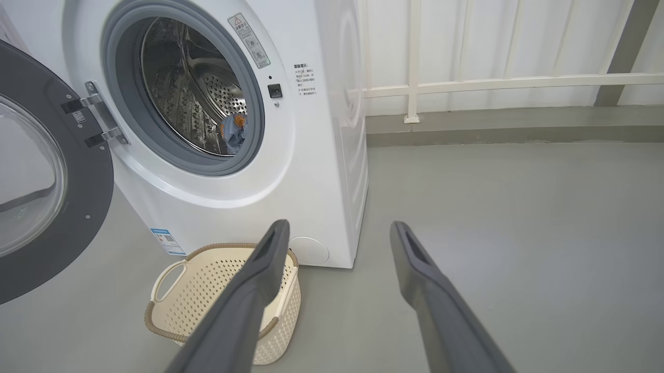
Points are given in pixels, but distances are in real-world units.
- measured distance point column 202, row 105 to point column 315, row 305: 649 mm
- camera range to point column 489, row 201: 783 mm
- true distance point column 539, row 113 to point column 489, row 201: 661 mm
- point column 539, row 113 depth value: 1111 mm
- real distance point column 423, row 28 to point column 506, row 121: 529 mm
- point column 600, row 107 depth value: 1085 mm
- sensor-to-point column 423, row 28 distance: 1005 mm
